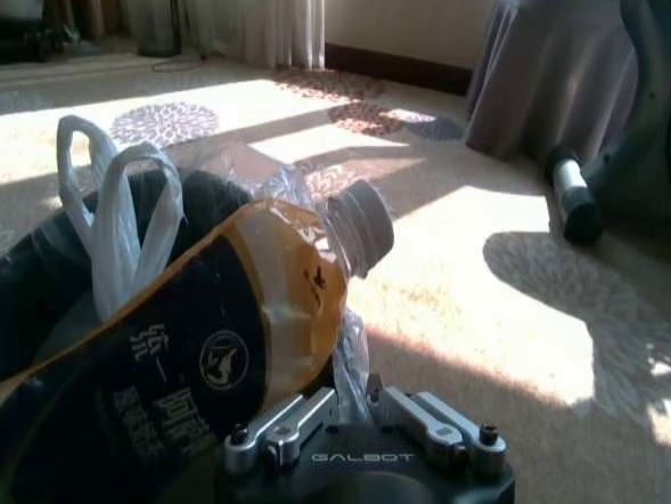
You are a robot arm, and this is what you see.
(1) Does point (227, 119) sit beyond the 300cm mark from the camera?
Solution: nope
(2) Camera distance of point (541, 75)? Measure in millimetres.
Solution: 1198mm or so.
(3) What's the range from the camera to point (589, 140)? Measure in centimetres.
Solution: About 121.9cm.
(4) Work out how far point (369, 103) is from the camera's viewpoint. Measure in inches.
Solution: I'd say 63.2in.
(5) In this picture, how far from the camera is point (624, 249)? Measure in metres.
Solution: Its depth is about 0.921m.
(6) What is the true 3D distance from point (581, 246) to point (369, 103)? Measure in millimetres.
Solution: I'd say 953mm.
